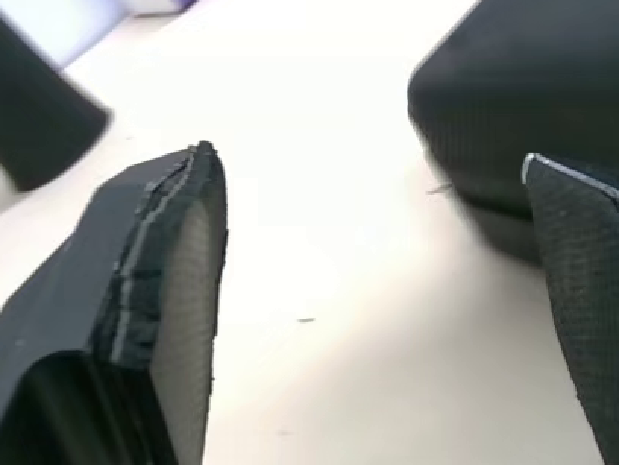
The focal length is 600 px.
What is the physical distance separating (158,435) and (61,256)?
0.022 m

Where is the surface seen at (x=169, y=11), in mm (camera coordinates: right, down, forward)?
(-134, -212, 572)

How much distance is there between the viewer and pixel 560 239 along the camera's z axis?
8.7 cm

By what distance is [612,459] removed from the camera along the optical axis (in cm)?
7.4

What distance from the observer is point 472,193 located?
170mm

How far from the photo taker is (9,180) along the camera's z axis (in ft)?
1.465

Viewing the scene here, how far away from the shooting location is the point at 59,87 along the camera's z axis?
0.431m

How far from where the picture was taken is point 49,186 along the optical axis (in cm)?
43.7

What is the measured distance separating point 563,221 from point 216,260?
52mm

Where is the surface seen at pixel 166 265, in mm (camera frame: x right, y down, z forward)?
(-15, 3, 66)

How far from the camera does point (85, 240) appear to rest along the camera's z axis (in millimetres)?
67

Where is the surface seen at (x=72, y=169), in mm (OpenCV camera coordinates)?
(-169, -46, 438)

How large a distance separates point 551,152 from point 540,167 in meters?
0.041

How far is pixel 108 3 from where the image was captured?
1.865ft

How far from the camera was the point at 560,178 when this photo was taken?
0.086 metres
